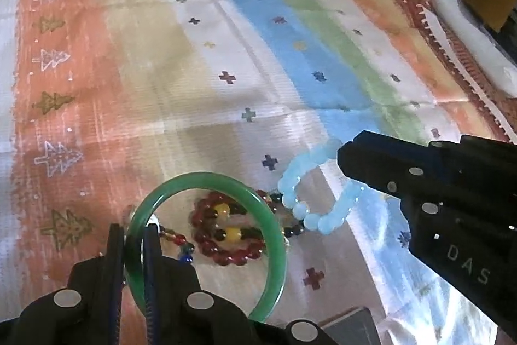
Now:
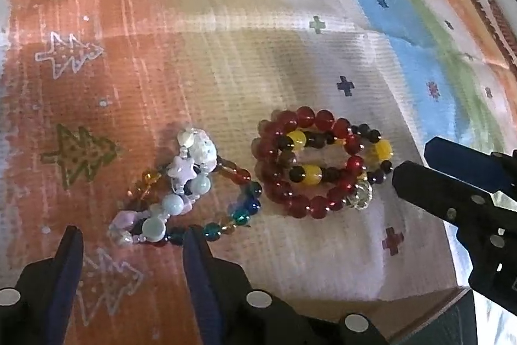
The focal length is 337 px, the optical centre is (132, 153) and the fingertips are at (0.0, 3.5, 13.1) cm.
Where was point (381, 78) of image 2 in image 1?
[306, 149]
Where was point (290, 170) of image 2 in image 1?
[214, 232]
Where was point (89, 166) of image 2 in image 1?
[73, 237]
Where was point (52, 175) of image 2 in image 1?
[49, 243]
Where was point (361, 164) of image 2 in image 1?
[278, 222]
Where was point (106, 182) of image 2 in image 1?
[85, 247]
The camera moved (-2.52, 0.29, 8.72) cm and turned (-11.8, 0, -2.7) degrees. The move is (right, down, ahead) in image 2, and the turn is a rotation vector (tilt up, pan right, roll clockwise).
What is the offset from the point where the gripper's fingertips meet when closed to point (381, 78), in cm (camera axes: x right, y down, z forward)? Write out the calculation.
Match in image 1: (306, 149)
Lens distortion: too large to triangulate
Estimated depth ~ 21.5 cm
Right of the camera ~ 20.3 cm
Down from the camera ~ -6.2 cm
Offset = (right, down, depth) - fingertips = (20.3, -6.2, 21.5) - (0.0, 3.5, 13.1) = (20.3, -9.7, 8.4) cm
Would closing now pinch that exact spot? no
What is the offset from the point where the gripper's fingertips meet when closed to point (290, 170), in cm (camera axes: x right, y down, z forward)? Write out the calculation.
Match in image 1: (214, 232)
Lens distortion: too large to triangulate
Estimated depth ~ 17.6 cm
Right of the camera ~ 8.9 cm
Down from the camera ~ 0.9 cm
Offset = (right, down, depth) - fingertips = (8.9, 0.9, 17.6) - (0.0, 3.5, 13.1) = (8.9, -2.6, 4.5) cm
Would closing now pinch that exact spot? no
